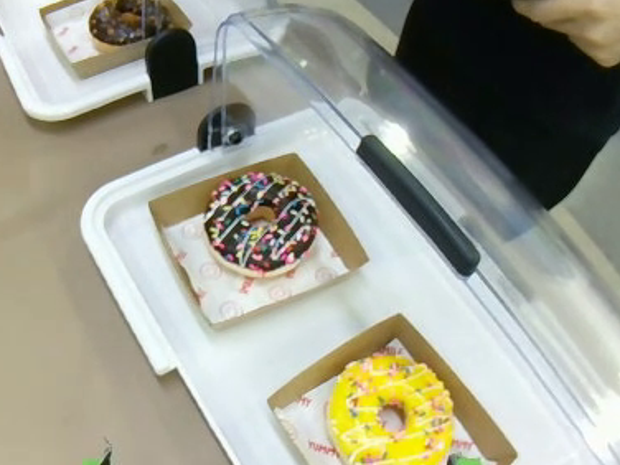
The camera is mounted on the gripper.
1. Do you know how wide the sprinkled donut @ (261, 218) is? (in centimeters) Round it. Return JSON.
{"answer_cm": 9}
2. Tell me the distance from the viewpoint to the brown cardboard box @ (482, 426). (in centimeters) Round it. Return JSON.
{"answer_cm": 42}
3. How much distance separates the camera from the yellow donut @ (378, 383)? (in centimeters) Round it. Return JSON.
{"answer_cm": 42}
